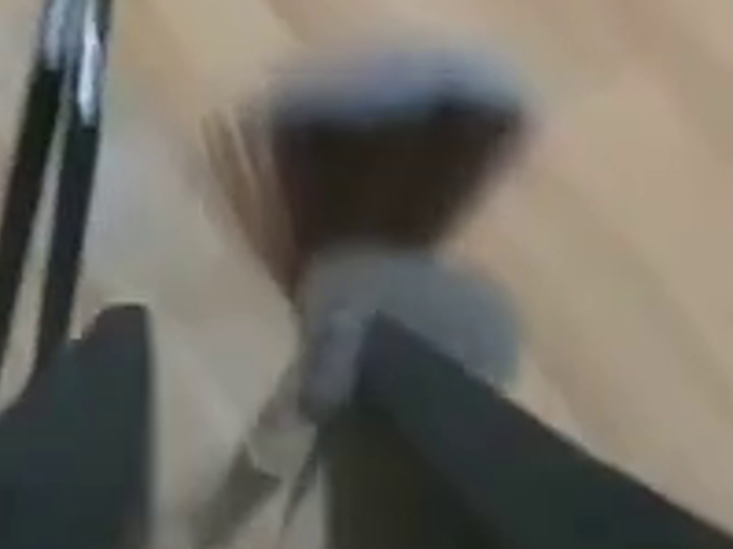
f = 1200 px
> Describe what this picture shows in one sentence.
A blurry close-up shows a gripper's dark jaws near what look like makeup brushes, one with a wide, dark, pale-tipped head, with thin black-and-silver handles to the left, over a light wood-look surface.
> What's the range from the camera to the point at pixel x=370, y=156?
5.2 inches.
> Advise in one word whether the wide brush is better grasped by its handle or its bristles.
Handle
> Estimate how far from the lens the point at x=138, y=263 is.
10.1 inches.
> Work out how far the point at x=211, y=326 is from the camera's viewpoint.
10.0 inches.
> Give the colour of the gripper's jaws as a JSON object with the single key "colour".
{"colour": "dark grey"}
